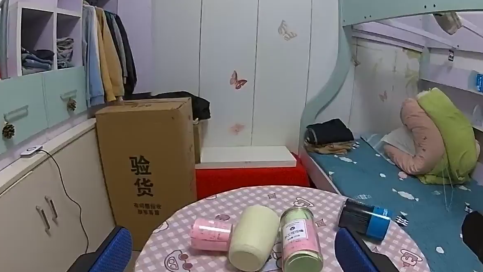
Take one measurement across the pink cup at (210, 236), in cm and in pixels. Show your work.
Physical size ~ 5.9 cm
Edges: (208, 251), (213, 219)
Apparent size = sqrt((213 - 208)**2 + (251 - 219)**2) = 32 px
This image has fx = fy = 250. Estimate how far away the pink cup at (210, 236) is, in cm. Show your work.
Distance = focal length * physical size / apparent size = 250 * 5.9 / 32 = 46.1 cm
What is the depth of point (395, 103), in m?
1.852
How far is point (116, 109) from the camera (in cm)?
112.6
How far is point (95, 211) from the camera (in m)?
1.103
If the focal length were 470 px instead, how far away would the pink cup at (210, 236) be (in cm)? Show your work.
Distance = focal length * physical size / apparent size = 470 * 5.9 / 32 = 86.7 cm
